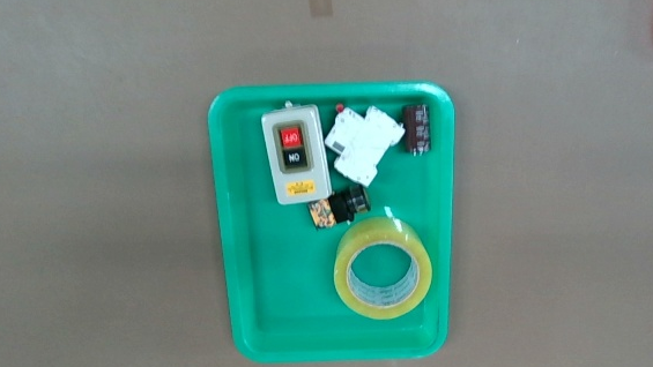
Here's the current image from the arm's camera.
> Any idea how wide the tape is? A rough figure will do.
~11 centimetres
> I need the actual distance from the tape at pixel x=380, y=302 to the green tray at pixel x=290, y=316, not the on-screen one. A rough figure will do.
~13 centimetres
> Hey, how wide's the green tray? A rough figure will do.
~26 centimetres
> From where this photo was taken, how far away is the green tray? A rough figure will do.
~57 centimetres
